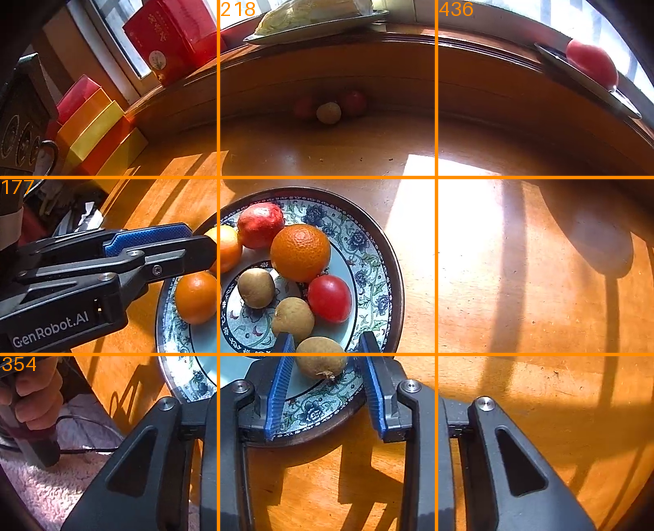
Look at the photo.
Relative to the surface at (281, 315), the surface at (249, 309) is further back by 0.032 m.
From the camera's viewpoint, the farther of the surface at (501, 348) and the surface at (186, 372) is the surface at (186, 372).
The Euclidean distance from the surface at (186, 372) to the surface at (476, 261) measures 0.213 m.
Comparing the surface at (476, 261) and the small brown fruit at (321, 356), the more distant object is the surface at (476, 261).
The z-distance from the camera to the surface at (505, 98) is 0.161 m.
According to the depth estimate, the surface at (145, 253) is 0.094 m from the camera.
